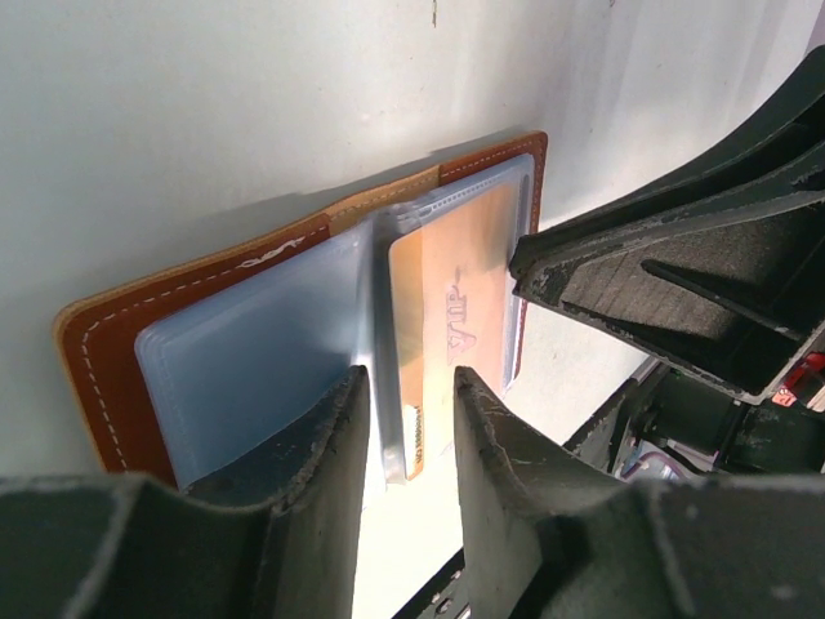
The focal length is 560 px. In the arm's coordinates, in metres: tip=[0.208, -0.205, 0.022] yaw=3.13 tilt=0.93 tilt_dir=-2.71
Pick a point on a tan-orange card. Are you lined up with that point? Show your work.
Tan-orange card: pixel (447, 258)
Spot straight below the gripper: (387, 366)
Offset right in the image ≈ 0.027 m
Offset up in the image ≈ 0.023 m
Image right, in the arm's axes = (cos(yaw), sin(yaw)) = (cos(3.13), sin(3.13)) = (-1.000, 0.012)
Image up, in the arm's axes = (-sin(yaw), cos(yaw)) = (-0.012, -1.000)
Move = offset right × image right + offset up × image up = 0.027 × (-1.000, 0.012) + 0.023 × (-0.012, -1.000) = (-0.027, -0.023) m
Goal = tip + move = (0.208, -0.205) + (-0.027, -0.023) = (0.181, -0.228) m
Length of the move = √((-0.027)² + (-0.023)²) = 0.035 m
Lined up (within 0.02 m)? 0.035 ≥ 0.02, so no
